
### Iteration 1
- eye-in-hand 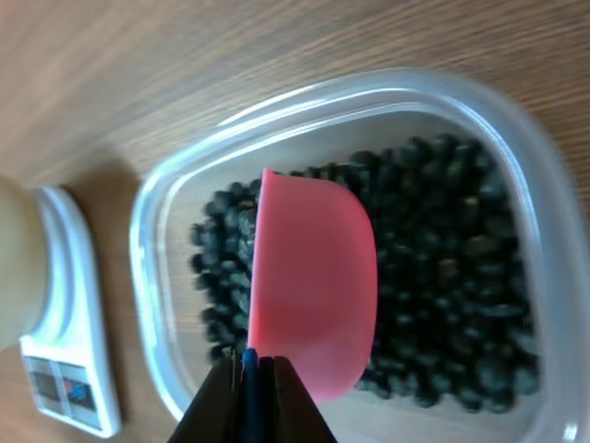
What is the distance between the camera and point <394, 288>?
6.3 inches.
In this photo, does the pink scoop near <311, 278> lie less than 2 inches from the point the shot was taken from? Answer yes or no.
No.
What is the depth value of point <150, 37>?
11.5 inches.
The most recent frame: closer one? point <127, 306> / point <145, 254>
Point <145, 254>.
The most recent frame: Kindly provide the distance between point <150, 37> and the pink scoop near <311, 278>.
9.6 inches.

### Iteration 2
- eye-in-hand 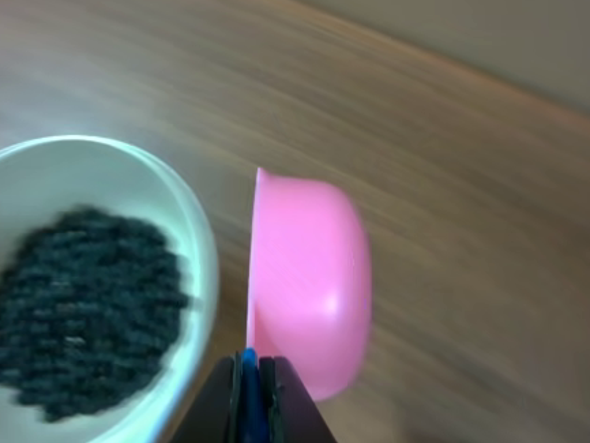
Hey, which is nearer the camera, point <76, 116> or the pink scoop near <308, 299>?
The pink scoop near <308, 299>.
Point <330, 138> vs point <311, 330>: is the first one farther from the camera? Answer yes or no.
Yes.
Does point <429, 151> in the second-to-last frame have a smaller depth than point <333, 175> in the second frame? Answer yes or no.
Yes.

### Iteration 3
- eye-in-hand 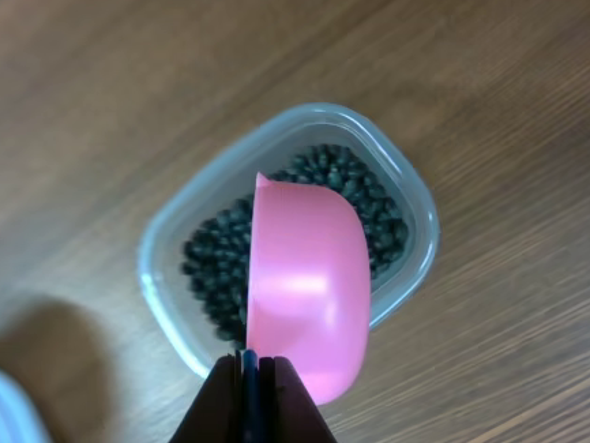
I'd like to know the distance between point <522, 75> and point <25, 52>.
15.5 inches.

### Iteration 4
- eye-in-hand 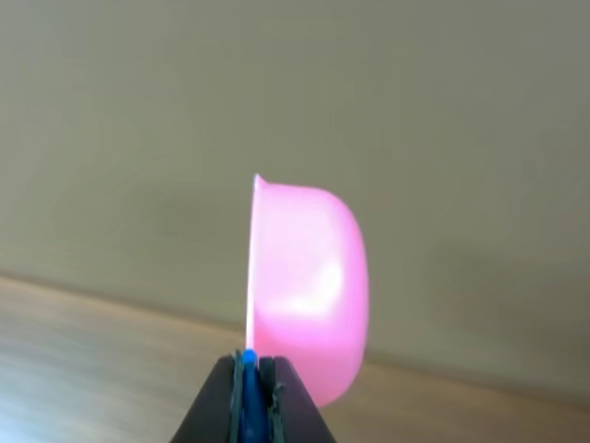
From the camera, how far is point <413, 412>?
16.4 inches.
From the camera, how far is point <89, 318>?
18.6 inches.
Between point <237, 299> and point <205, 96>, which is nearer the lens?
Point <205, 96>.
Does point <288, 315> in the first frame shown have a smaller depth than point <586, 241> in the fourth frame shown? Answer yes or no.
Yes.
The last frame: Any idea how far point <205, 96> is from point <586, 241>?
11.7 inches.
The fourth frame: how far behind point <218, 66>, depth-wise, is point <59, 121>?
2.3 inches.
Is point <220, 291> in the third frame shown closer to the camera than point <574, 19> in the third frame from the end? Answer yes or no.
Yes.
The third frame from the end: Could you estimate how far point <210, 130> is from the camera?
14.1 inches.
